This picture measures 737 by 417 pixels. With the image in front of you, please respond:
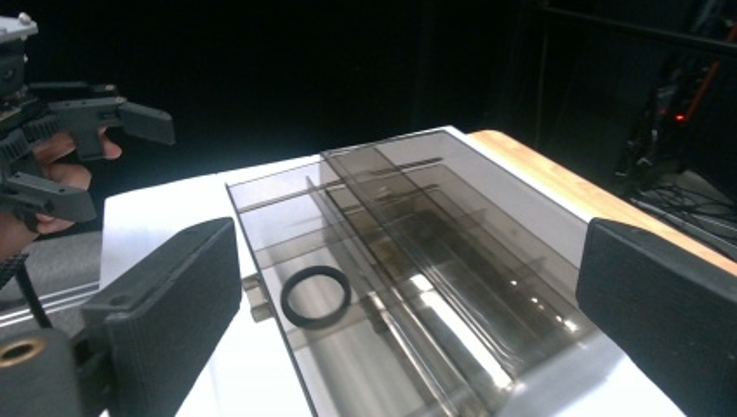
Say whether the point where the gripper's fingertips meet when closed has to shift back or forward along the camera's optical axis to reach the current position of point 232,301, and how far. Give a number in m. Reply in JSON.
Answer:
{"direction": "back", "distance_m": 0.026}

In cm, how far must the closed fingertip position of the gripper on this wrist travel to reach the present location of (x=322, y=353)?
13.6

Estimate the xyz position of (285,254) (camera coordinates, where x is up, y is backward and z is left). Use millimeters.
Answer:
(-34, -277, 60)

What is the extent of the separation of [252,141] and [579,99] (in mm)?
1254

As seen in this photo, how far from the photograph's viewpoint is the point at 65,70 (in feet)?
3.06

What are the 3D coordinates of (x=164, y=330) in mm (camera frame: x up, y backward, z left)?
(-20, -62, 34)

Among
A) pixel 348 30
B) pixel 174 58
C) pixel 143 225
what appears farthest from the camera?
pixel 348 30

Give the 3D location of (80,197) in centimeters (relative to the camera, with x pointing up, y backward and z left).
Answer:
(0.6, -22.2, 17.0)

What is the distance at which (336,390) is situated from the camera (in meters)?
0.20

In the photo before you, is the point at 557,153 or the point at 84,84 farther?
the point at 557,153

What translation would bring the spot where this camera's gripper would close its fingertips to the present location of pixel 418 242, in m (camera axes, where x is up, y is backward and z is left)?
(-0.017, -0.144, -0.025)

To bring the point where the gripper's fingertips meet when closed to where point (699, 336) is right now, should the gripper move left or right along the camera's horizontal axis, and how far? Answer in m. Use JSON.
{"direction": "right", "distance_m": 0.047}

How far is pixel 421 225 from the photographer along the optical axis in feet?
0.90

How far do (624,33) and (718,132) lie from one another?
0.94 meters

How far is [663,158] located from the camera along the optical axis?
5.966 ft

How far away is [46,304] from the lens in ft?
4.06

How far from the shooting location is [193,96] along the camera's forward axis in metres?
1.08

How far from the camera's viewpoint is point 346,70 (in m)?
1.23

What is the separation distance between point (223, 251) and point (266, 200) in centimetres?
24.3

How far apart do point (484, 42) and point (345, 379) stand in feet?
4.66

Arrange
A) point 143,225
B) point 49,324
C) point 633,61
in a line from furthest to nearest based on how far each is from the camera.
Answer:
point 633,61 > point 49,324 > point 143,225

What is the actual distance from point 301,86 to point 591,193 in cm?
92.8

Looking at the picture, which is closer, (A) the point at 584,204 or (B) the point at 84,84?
(B) the point at 84,84

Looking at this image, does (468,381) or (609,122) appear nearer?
(468,381)

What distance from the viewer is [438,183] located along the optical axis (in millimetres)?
383

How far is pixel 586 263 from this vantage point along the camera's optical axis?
88 millimetres

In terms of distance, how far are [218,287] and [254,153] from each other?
4.074 feet
